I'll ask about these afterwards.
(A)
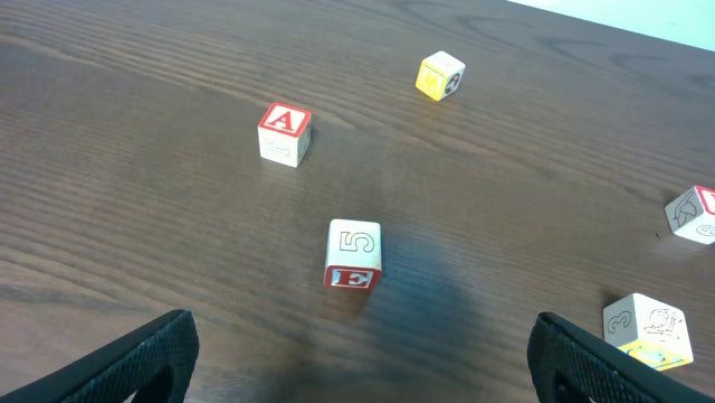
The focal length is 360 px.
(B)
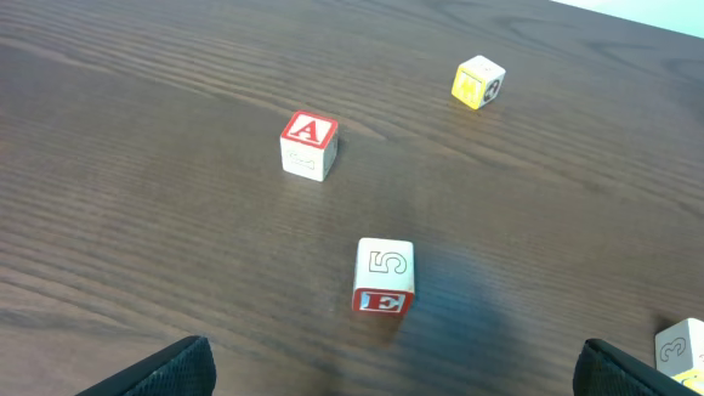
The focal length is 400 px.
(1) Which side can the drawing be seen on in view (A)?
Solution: Right
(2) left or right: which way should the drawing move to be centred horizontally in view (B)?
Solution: Left
